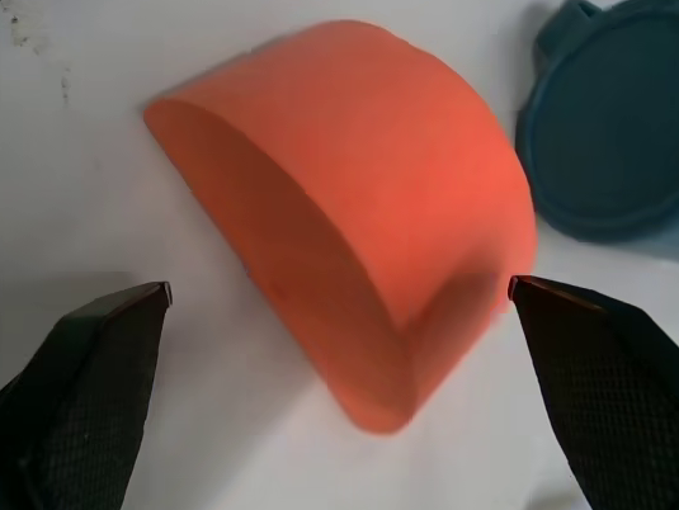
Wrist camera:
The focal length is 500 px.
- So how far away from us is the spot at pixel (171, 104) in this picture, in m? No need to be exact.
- 0.10m
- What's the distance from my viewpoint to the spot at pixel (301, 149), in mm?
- 87mm
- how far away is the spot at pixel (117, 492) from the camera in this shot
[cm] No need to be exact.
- 7cm
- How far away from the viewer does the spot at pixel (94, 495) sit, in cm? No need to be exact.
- 7cm
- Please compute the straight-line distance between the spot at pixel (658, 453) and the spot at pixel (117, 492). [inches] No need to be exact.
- 3in
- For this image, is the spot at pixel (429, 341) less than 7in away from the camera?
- yep
